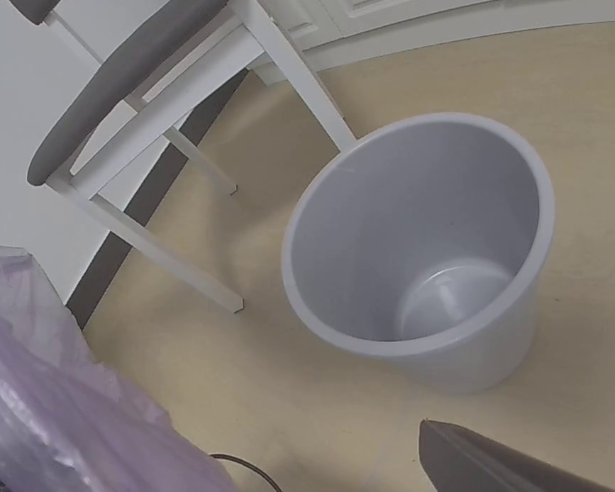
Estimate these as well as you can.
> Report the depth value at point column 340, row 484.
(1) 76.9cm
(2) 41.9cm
2
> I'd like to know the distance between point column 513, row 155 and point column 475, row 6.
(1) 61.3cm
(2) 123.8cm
1
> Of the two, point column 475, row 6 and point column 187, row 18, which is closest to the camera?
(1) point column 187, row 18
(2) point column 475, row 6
1
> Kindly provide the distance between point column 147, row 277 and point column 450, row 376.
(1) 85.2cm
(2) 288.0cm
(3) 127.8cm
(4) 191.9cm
1
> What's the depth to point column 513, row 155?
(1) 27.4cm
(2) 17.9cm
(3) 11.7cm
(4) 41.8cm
1
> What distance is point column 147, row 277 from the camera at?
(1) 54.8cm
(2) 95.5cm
2
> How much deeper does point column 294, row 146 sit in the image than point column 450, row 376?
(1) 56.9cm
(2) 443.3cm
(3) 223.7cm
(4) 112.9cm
1
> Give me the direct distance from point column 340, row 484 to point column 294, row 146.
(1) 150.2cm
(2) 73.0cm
2
